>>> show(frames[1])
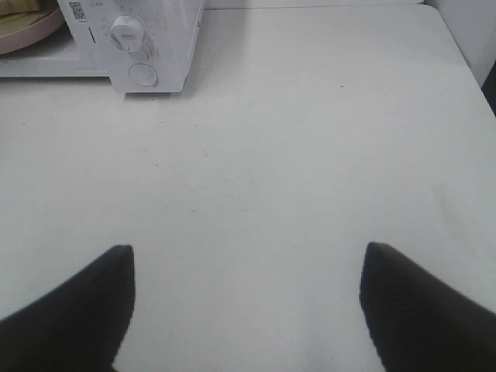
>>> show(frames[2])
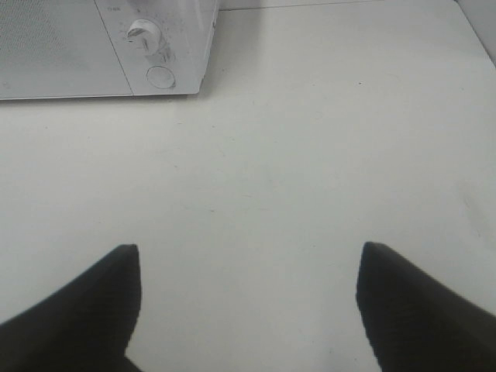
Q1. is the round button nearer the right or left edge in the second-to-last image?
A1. Left

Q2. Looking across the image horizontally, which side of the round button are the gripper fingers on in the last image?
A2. Right

